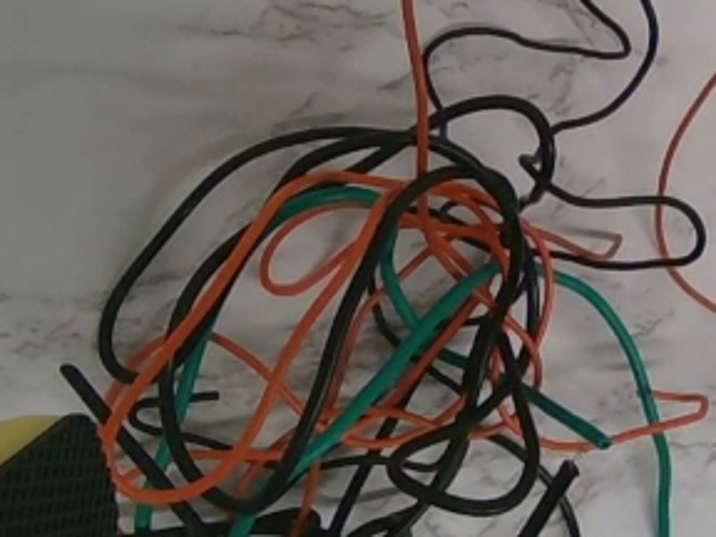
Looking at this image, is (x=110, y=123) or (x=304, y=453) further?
(x=110, y=123)

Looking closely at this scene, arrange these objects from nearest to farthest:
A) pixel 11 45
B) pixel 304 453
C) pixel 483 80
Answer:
pixel 304 453
pixel 11 45
pixel 483 80

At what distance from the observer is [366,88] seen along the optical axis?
0.220 meters

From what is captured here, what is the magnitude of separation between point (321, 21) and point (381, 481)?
10.4 centimetres

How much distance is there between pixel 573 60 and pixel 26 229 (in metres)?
0.131

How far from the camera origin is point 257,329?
0.214 metres

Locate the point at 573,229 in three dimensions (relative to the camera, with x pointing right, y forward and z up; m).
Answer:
(0.054, 0.237, 0.009)

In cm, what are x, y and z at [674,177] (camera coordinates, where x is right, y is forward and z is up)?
(8.4, 24.7, 2.4)

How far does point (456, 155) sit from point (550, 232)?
0.062m

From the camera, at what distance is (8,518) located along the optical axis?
0.289 feet

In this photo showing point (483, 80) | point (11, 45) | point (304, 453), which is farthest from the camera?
point (483, 80)

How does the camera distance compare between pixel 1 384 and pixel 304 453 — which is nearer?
pixel 304 453

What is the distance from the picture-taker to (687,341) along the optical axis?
24.9 centimetres

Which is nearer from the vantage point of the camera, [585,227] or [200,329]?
[200,329]

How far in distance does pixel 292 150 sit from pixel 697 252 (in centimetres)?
11.0

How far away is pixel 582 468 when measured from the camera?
0.789 ft

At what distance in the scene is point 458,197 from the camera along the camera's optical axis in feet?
0.648

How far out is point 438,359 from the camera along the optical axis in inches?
8.65

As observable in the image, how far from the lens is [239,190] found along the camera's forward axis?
212 mm

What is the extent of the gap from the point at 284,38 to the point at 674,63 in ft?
0.346

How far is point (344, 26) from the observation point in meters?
0.218

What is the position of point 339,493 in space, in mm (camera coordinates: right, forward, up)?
(-3, 222, -49)

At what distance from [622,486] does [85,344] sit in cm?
13.3
